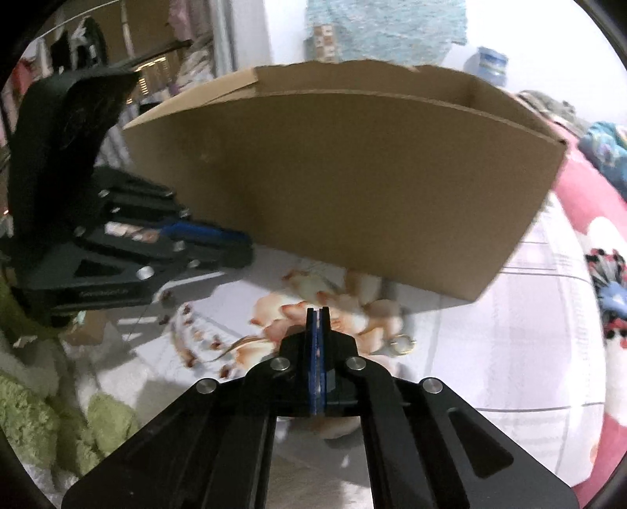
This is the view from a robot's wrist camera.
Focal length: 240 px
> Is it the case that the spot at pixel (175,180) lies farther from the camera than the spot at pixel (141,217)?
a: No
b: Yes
b
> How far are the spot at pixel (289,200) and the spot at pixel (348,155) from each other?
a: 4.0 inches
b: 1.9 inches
b
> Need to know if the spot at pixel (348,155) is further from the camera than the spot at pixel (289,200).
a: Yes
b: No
b
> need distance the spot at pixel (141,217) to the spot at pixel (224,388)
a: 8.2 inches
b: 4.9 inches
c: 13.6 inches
b
